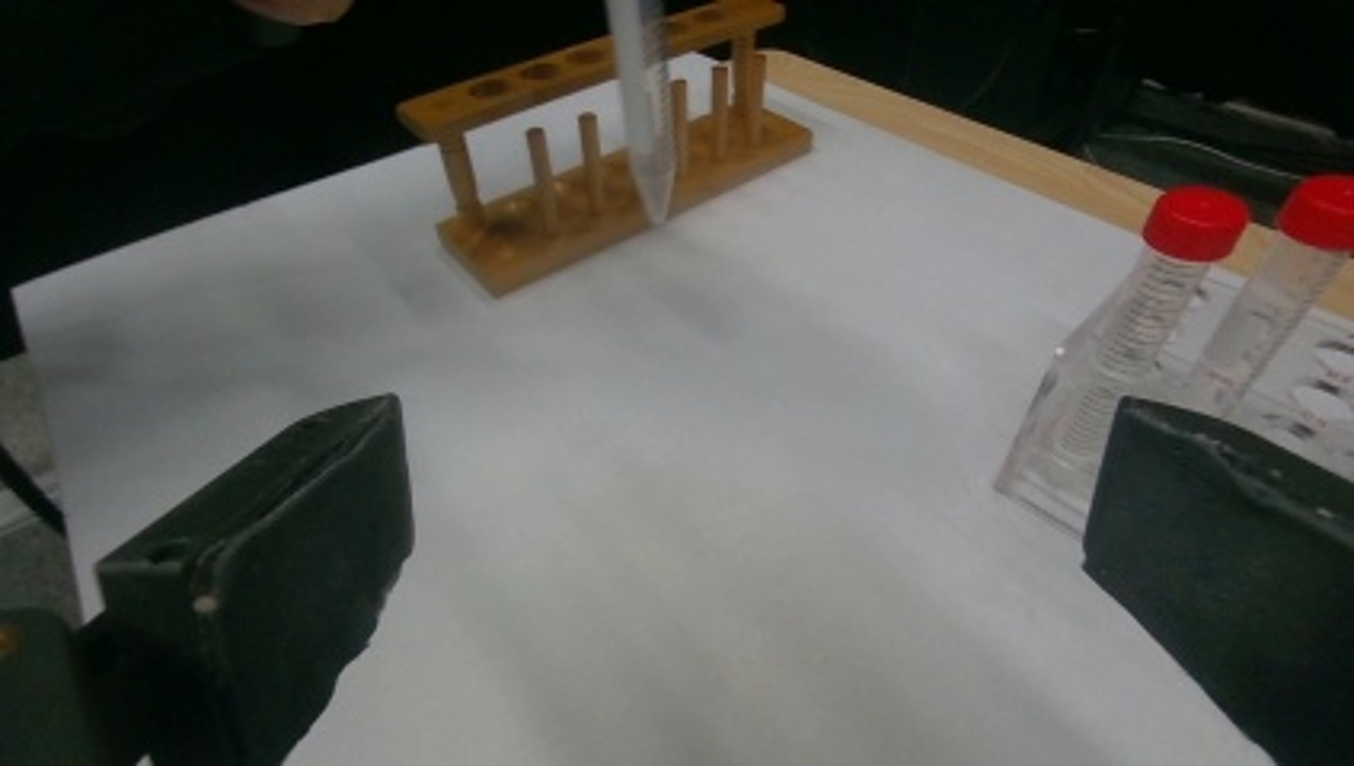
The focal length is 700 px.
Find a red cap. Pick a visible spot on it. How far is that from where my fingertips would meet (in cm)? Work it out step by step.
Where the fingertips would meet: at (730, 422), depth ≈ 11.2 cm
Red cap: at (1202, 215), depth ≈ 17.6 cm
Forward = object depth − fingertip depth = 17.6 − 11.2 = 6.4 cm
Right of the fingertips ≈ 12.6 cm
Down from the fingertips ≈ -4.9 cm
Distance = √(forward² + right² + down²) = √(6.4² + 12.6² + (-4.9)²) = 15.0 cm
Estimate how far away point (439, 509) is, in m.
0.274
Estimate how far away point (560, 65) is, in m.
0.369
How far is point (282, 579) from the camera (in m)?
0.064
